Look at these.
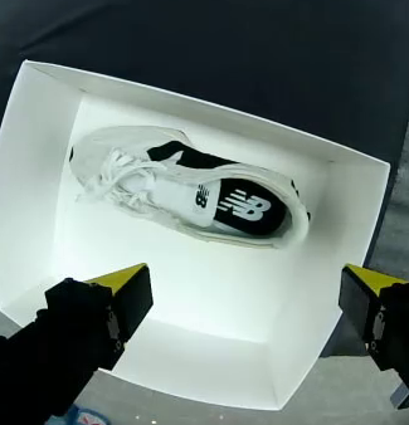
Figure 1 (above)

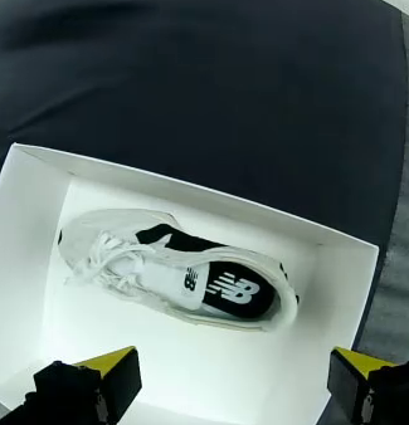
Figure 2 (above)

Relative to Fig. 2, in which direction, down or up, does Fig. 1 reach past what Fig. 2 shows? Down.
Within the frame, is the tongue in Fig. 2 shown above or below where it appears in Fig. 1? Below.
